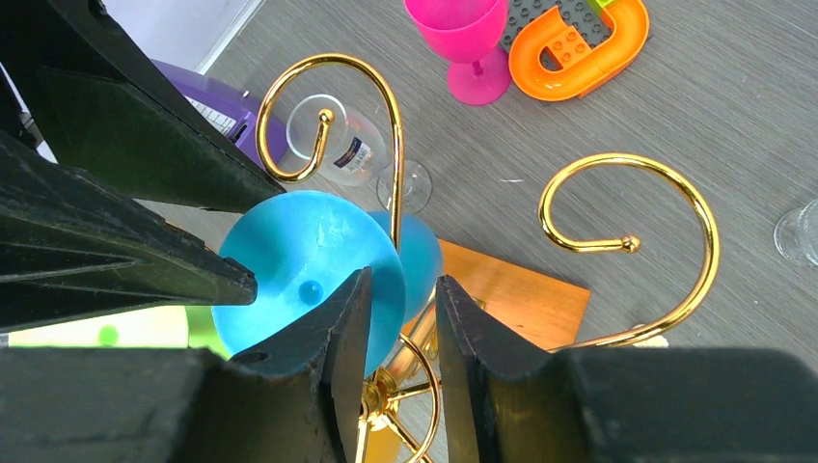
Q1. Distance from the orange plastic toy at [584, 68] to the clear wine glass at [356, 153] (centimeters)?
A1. About 27.3 cm.

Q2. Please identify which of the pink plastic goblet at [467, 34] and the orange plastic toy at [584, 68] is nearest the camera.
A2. The pink plastic goblet.

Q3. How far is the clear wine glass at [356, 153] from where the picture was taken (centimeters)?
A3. About 30.6 cm.

